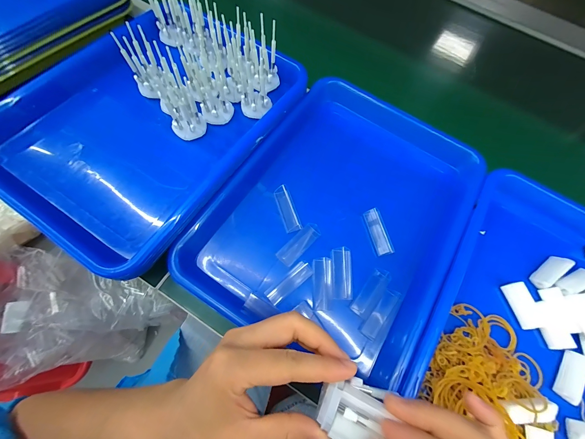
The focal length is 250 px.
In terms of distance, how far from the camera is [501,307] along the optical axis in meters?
0.276

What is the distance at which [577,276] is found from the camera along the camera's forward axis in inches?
11.14

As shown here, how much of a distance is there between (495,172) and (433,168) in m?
0.068

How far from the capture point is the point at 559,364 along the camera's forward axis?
0.253 meters

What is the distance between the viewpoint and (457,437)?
0.137 metres

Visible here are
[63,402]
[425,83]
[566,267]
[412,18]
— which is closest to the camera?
[63,402]

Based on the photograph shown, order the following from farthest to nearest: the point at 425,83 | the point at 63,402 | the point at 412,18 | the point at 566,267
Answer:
the point at 425,83
the point at 412,18
the point at 566,267
the point at 63,402

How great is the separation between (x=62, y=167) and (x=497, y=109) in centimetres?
154.7

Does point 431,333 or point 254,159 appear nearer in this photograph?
point 431,333

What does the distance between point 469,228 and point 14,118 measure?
50.5cm

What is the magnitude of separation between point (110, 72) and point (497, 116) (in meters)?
1.478

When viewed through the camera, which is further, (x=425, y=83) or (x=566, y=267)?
(x=425, y=83)

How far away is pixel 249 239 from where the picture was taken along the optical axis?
0.291 meters

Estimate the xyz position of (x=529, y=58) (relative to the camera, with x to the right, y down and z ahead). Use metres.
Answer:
(0.937, -0.634, 1.004)

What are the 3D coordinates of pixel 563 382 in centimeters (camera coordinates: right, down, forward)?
(25.9, 15.5, 24.3)

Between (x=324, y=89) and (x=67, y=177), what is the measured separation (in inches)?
12.68

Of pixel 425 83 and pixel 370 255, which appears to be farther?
pixel 425 83

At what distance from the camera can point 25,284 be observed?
57.5 cm

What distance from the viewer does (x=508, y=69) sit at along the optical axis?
1.070 metres

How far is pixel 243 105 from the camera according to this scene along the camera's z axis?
32.3 centimetres

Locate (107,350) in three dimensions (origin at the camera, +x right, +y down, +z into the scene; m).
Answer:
(-0.493, 0.349, 0.677)

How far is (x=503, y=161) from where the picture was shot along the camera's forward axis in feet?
4.061

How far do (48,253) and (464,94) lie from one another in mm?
1686
